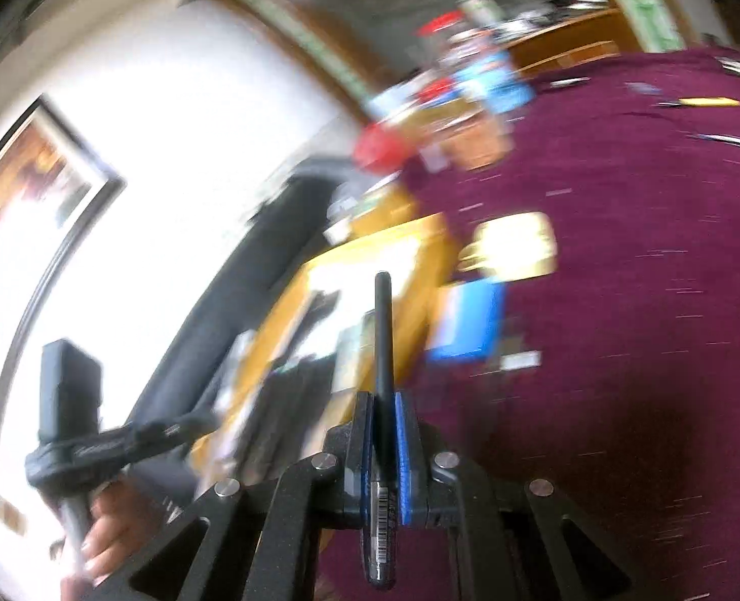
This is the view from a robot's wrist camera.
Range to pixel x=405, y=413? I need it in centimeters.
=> 9.8 cm.
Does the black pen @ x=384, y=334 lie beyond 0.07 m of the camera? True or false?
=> True.
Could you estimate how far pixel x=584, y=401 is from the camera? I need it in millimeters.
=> 125 mm.
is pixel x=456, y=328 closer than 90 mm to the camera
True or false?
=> False.
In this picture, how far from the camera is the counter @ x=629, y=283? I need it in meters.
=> 0.142 m.
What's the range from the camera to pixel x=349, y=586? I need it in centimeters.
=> 12.7 cm.
